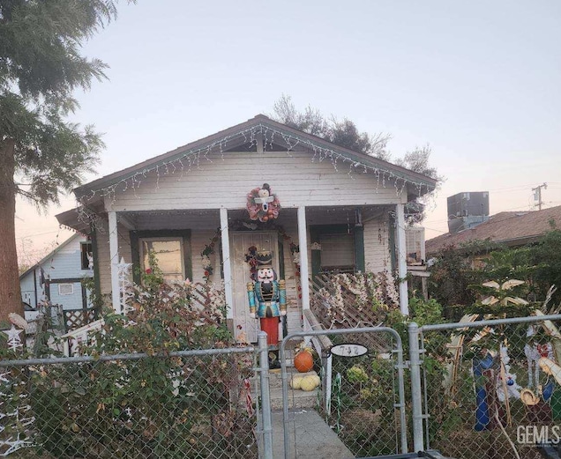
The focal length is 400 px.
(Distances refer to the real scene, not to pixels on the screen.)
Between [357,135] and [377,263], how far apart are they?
1402cm

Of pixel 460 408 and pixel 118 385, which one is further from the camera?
pixel 460 408

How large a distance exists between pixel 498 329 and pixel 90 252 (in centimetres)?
1132

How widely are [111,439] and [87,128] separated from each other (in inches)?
195

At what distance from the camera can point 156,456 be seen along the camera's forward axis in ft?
10.8

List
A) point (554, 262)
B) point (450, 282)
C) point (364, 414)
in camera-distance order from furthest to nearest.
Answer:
point (450, 282), point (554, 262), point (364, 414)

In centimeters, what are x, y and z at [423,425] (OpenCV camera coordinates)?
(134, 184, 376)

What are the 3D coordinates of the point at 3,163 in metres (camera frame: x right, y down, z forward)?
(-3.91, -0.93, 5.67)

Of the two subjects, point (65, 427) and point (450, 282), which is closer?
point (65, 427)

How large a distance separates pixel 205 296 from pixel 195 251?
106 inches

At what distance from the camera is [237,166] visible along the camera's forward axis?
801 centimetres

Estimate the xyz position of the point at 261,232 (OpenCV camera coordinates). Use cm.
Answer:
(-46, 6, 977)

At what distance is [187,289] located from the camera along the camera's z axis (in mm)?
4329

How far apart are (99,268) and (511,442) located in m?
8.85

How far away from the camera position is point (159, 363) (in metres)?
3.06

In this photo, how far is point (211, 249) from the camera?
9.57 metres

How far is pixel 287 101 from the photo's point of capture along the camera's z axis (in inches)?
954

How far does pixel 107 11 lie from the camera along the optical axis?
21.0 feet

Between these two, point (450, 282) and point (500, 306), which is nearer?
point (500, 306)

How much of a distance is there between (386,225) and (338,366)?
5.28m

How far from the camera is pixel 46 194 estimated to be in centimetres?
632

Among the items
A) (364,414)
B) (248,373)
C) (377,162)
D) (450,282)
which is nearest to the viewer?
(248,373)

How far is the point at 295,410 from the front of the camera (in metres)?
5.83
